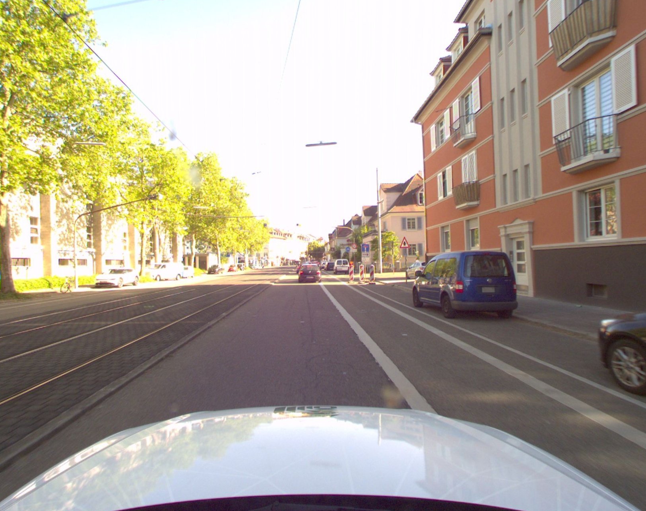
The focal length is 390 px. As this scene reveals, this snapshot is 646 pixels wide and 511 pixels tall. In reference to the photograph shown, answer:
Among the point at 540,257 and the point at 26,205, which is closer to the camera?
the point at 540,257

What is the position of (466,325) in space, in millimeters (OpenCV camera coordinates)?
(3348, 1638, 9375)

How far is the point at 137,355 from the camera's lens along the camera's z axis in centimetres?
592

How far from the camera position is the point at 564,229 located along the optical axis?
41.6ft

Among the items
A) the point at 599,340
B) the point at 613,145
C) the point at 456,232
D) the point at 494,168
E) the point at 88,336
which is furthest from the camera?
the point at 456,232

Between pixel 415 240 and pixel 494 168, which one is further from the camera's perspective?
pixel 415 240

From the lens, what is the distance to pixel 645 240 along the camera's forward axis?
382 inches

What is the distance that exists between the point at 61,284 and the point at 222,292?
1798 cm

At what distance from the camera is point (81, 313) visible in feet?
37.4

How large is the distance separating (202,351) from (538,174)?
1294 cm

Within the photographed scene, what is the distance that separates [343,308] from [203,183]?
135 ft

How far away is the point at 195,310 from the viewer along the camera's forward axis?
1171 centimetres

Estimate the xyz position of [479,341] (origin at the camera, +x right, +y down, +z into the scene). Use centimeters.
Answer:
(290, 161, 746)

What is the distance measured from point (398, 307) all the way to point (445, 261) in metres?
2.80

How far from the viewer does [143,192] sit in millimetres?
36129

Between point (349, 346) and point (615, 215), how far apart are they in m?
8.60

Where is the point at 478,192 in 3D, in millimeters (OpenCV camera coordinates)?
(7090, -2879, 18389)

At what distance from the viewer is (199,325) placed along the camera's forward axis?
8.83m

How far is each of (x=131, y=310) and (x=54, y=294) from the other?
15.9 meters

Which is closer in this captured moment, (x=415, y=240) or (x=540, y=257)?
(x=540, y=257)

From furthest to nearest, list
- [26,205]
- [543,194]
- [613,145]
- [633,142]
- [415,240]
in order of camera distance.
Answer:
[415,240], [26,205], [543,194], [613,145], [633,142]

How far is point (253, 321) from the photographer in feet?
32.9

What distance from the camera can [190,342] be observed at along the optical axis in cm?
729
